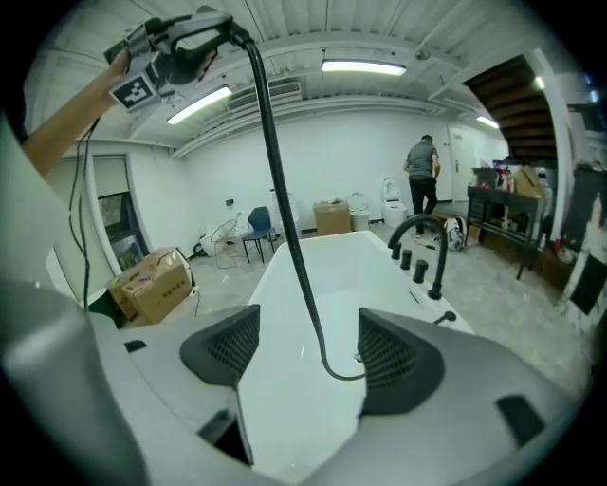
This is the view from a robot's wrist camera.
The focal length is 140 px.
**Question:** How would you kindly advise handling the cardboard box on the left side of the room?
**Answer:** Please support it from underneath with both hands, as it may be heavy.

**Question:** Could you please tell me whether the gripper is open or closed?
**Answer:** It is open.

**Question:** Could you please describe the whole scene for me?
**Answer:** This is a room with white walls and bright ceiling lights, with a white bathtub with a black faucet in the middle. Cardboard boxes, a blue chair and toilets are around it, and a man stands towards the back. An arm at the upper left holds up a dark device with a black-and-white marker on it.

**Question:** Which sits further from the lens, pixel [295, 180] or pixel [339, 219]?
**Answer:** pixel [295, 180]

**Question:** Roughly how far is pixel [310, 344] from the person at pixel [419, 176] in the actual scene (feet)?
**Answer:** ~7.9ft

